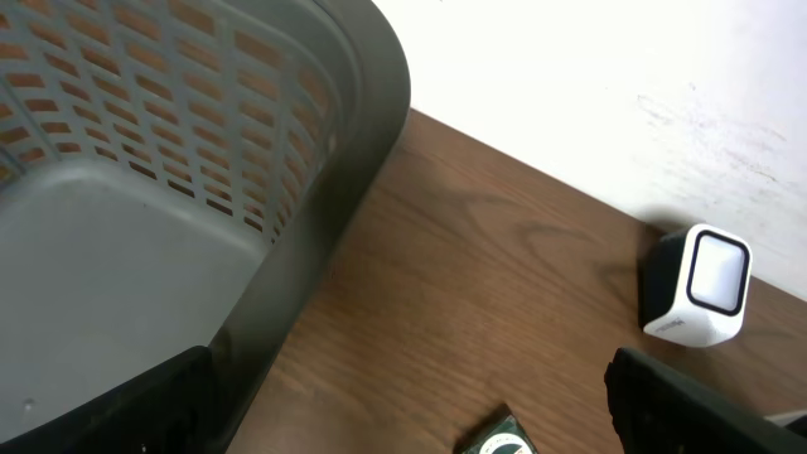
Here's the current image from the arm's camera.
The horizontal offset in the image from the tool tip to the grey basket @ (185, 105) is 13.8 centimetres left.
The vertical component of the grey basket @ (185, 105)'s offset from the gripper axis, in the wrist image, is 2.9 centimetres up.
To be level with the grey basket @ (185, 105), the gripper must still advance 19.1 centimetres.
